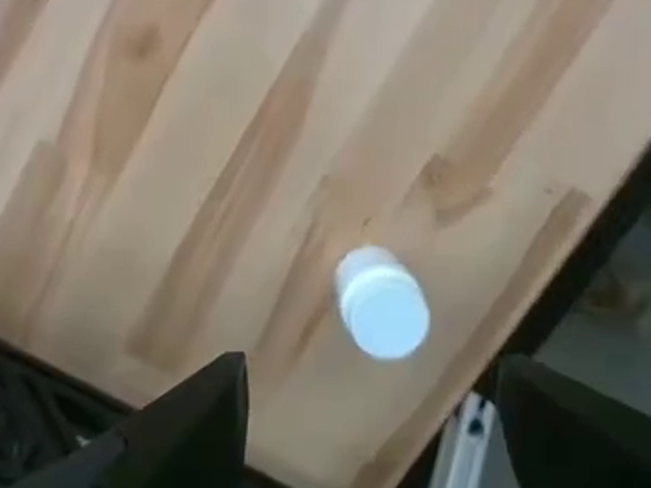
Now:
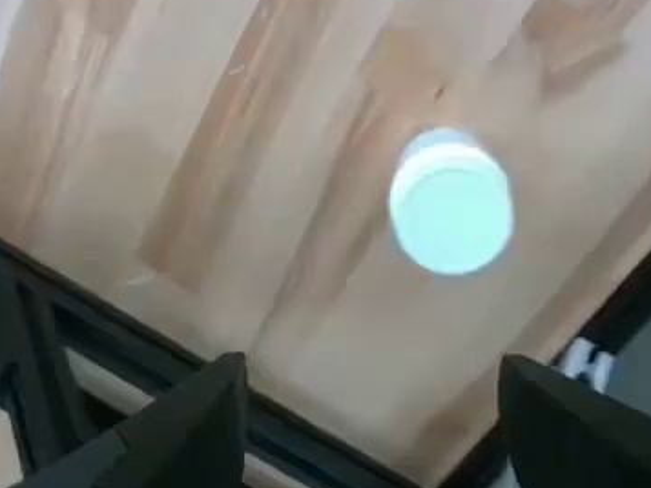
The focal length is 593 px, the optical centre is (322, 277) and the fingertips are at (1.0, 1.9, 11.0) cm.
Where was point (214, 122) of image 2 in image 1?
[192, 243]
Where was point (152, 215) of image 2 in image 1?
[138, 315]
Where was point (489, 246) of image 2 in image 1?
[415, 337]
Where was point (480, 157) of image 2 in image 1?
[399, 267]
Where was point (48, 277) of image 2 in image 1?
[46, 371]
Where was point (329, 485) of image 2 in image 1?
out of view
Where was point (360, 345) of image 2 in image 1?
[307, 411]
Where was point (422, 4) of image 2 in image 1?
[352, 162]
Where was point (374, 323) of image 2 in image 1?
[318, 393]
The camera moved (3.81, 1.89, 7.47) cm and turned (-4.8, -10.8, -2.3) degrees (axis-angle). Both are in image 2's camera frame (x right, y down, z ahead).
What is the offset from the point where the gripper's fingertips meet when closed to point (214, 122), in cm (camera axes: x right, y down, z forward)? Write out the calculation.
Same point in image 1: (192, 243)
Lens distortion: small
With the camera's turn undone = (192, 243) rotated by (4.8, 10.8, 2.3) degrees = (308, 191)
Shift in x = 308 − 214 = 94 px
Pixels from centre = 308 − 322 = -14 px
Depth = (focal length × move right − pixels from centre × move ahead) ÷ shift = (593 × 3.81 − (-14) × 7.47) ÷ 94 = (2259.33 − (-104.58)) ÷ 94 = 2363.91 ÷ 94 = 25.1 cm
Right of the camera = (x − centre x) × depth ÷ focal length = (214 − 322) × 25.1 ÷ 593 = -4.6 cm
Down from the camera = (y − centre y) × depth ÷ focal length = (122 − 277) × 25.1 ÷ 593 = -6.6 cm
Offset = (right, down, depth) − fingertips = (-4.6, -6.6, 25.1) − (1.0, 1.9, 11.0) = (-5.6, -8.5, 14.1) cm
Between the fingers? no
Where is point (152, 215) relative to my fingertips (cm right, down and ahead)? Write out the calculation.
Same point in image 1: (138, 315)
Lens distortion: small
With the camera's turn undone = (138, 315) rotated by (4.8, 10.8, 2.3) degrees = (255, 260)
Shift in x = 255 − 152 = 103 px
Pixels from centre = 255 − 322 = -67 px
Depth = (focal length × move right − pixels from centre × move ahead) ÷ shift = (593 × 3.81 − (-67) × 7.47) ÷ 103 = (2259.33 − (-500.49)) ÷ 103 = 2759.82 ÷ 103 = 26.8 cm
Right of the camera = (x − centre x) × depth ÷ focal length = (152 − 322) × 26.8 ÷ 593 = -7.7 cm
Down from the camera = (y − centre y) × depth ÷ focal length = (215 − 277) × 26.8 ÷ 593 = -2.8 cm
Offset = (right, down, depth) − fingertips = (-7.7, -2.8, 26.8) − (1.0, 1.9, 11.0) = (-8.7, -4.7, 15.8) cm
Between the fingers? no
